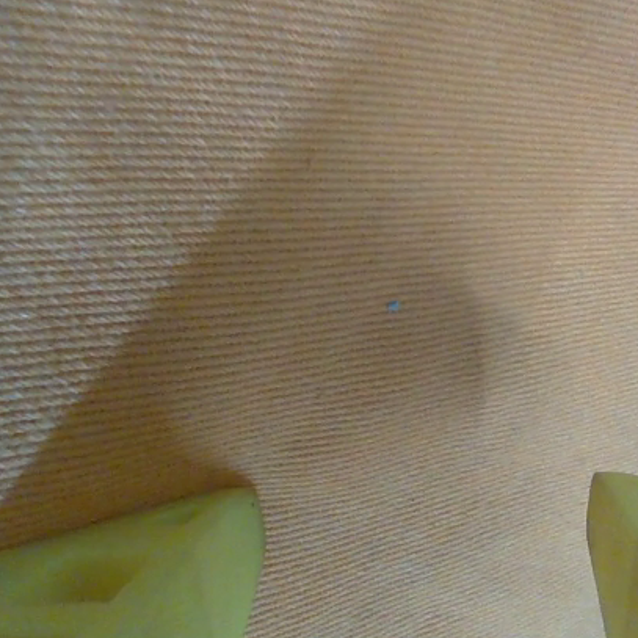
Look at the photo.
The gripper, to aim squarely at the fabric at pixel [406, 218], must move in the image up.
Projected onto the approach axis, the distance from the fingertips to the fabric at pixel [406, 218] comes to 21 millimetres.
